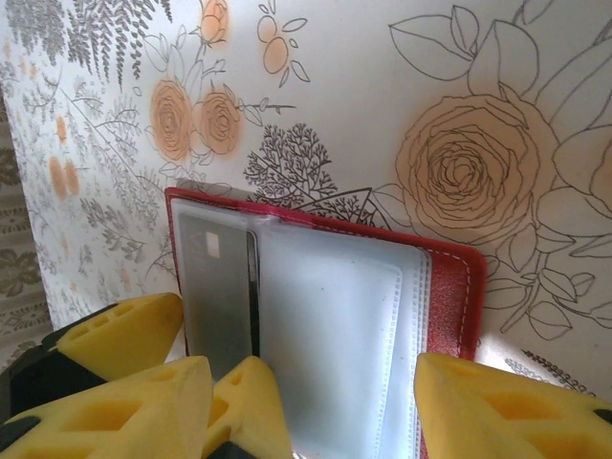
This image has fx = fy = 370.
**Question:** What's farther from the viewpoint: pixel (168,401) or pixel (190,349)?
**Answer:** pixel (190,349)

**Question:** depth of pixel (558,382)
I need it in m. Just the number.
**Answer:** 0.092

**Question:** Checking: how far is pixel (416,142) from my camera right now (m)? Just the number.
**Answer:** 0.104

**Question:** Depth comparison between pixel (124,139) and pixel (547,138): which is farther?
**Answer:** pixel (124,139)

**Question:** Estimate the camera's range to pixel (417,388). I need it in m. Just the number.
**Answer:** 0.093

